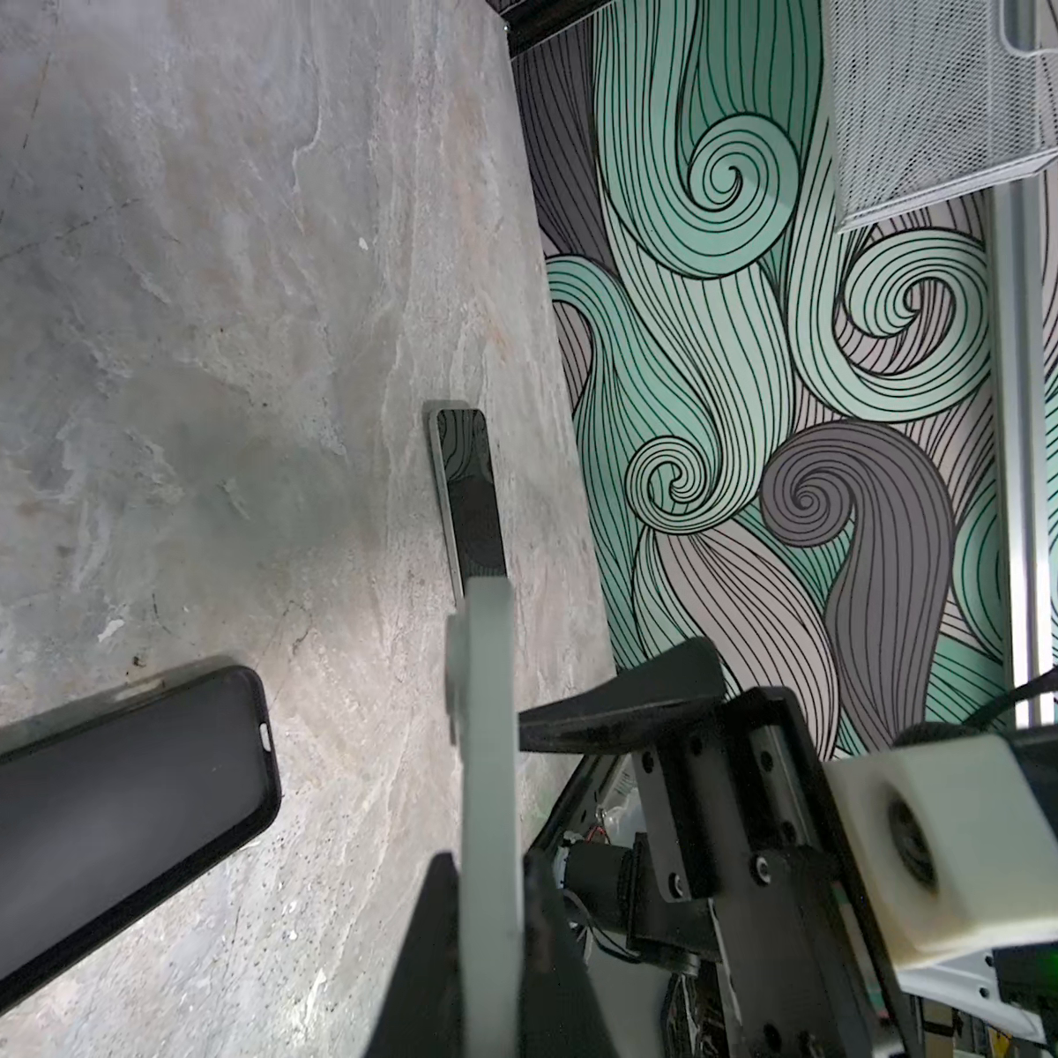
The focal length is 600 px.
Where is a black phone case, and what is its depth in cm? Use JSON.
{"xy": [132, 799], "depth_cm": 23.6}
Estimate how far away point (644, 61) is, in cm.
63.5
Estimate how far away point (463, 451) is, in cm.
45.6
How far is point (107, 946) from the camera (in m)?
0.23
